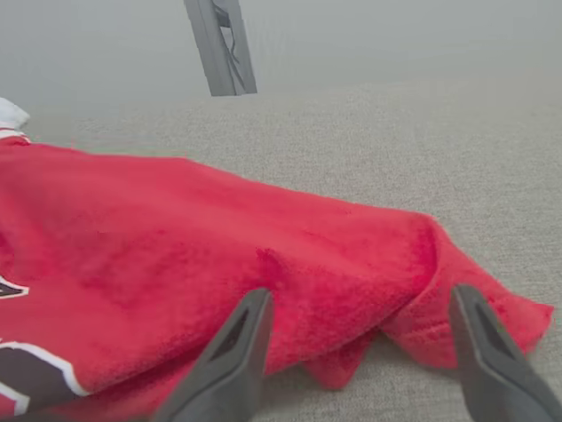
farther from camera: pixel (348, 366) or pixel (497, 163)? Pixel (497, 163) is farther.
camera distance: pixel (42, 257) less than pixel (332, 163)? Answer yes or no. Yes.
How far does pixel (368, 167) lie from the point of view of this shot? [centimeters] Approximately 25.5 cm.
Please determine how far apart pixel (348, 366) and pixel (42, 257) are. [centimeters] Looks like 13.0 cm.
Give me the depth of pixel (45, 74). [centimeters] 70.0 cm from the camera.
